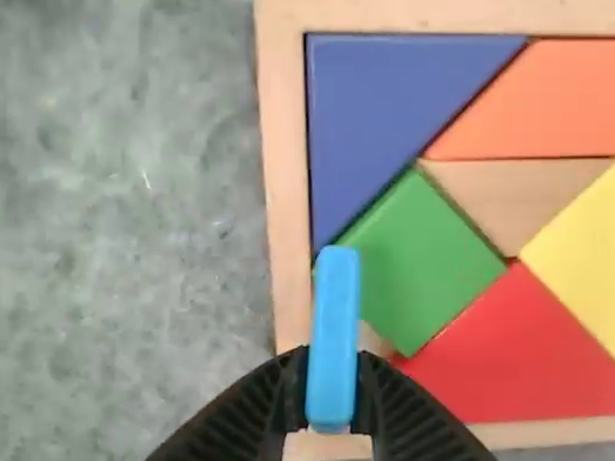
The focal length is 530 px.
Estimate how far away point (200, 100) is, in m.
0.127
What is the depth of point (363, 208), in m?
0.132
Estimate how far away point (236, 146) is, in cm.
13.1
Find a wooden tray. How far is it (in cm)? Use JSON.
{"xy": [280, 176], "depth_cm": 12.7}
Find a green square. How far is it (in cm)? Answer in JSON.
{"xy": [429, 259], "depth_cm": 13.7}
